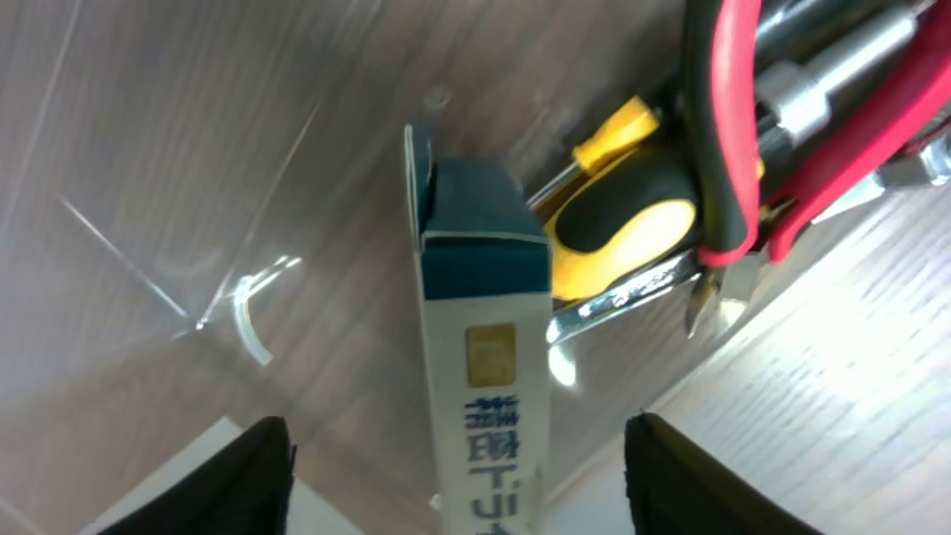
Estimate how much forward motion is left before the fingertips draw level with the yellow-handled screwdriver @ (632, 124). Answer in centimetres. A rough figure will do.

Approx. 6 cm.

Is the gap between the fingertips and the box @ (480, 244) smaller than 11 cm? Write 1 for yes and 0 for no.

1

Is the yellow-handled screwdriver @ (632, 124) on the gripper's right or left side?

Right, no doubt.

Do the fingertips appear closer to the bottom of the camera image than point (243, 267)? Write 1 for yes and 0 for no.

1.

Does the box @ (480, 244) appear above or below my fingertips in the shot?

In the shot, the box @ (480, 244) is above the fingertips.

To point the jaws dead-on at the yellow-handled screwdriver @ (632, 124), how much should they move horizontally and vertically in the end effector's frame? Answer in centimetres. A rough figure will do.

It's 4 cm right and 5 cm up in the gripper's frame.

